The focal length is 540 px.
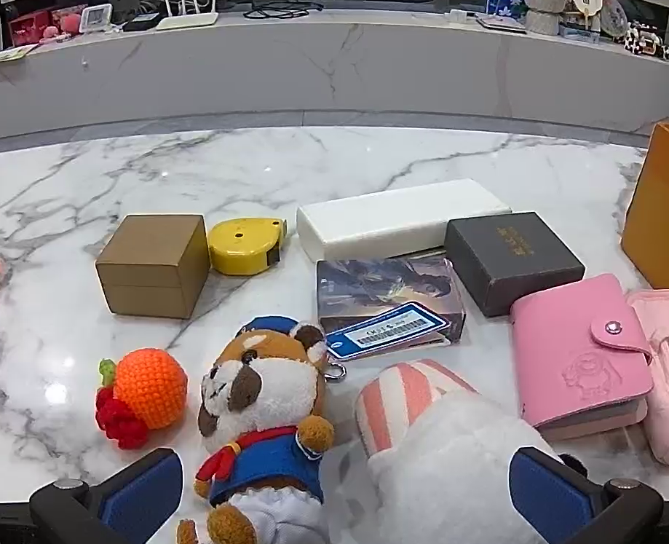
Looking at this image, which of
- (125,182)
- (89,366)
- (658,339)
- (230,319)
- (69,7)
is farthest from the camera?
(69,7)

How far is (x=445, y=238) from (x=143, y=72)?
1.71 meters

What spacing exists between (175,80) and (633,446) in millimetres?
1834

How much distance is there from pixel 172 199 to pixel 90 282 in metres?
0.12

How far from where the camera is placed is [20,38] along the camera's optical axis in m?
1.77

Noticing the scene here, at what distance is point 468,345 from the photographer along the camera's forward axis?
12.54 inches

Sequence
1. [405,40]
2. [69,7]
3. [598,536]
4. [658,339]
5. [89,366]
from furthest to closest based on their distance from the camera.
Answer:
[69,7] > [405,40] > [89,366] > [658,339] > [598,536]

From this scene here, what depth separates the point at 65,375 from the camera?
293 mm

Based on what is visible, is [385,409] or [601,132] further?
[601,132]

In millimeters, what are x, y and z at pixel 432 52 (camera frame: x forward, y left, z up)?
(1632, -309, 711)

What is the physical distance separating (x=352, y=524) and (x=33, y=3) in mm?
2311

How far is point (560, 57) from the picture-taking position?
1.57m

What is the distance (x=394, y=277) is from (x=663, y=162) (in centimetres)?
23.0

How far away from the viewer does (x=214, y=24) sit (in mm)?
1656

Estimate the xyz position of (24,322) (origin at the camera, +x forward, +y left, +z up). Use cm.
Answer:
(32.9, 21.2, -3.0)

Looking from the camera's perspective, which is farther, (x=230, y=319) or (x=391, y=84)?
(x=391, y=84)

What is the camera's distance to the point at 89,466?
24.4 cm

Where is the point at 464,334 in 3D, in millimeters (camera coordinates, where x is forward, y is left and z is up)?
(326, -79, -38)

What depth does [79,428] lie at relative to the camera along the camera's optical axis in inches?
10.33

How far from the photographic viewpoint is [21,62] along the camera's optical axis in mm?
1725

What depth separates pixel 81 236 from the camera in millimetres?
411

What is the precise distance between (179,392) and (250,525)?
0.11 meters

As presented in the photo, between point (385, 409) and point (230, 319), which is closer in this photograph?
point (385, 409)
